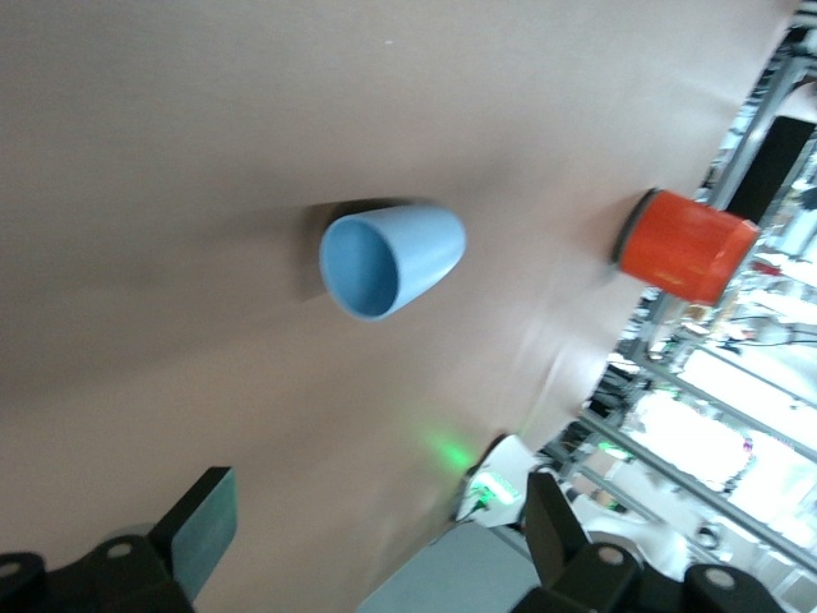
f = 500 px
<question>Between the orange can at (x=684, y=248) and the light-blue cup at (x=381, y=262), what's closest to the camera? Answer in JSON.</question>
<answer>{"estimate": "light-blue cup"}</answer>
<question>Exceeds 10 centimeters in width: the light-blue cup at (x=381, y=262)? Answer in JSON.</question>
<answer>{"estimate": false}</answer>
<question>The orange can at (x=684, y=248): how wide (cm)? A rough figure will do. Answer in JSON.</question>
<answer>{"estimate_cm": 20}</answer>
